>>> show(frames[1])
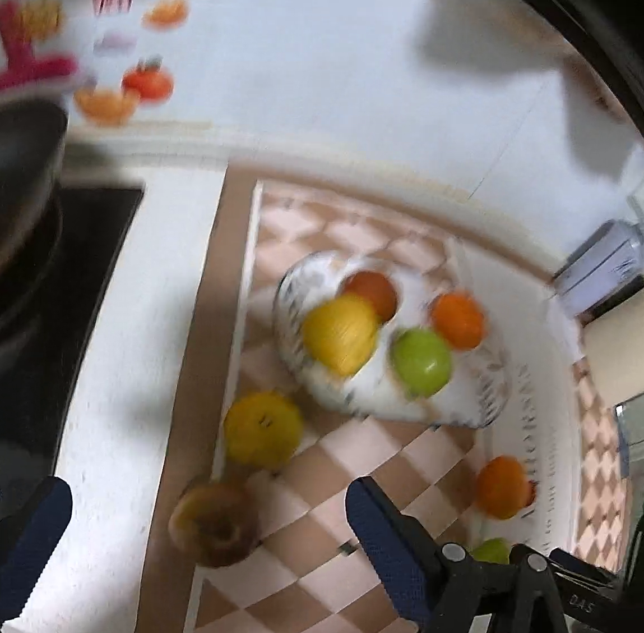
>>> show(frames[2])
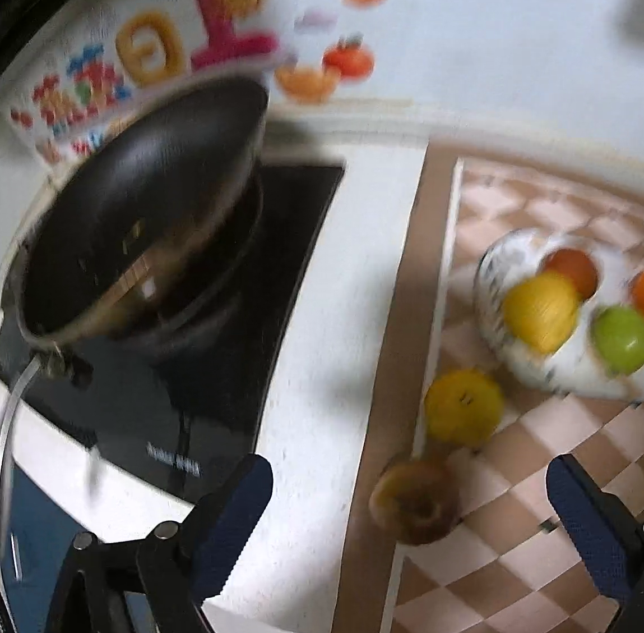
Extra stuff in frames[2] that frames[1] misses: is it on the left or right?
left
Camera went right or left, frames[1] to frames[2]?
left
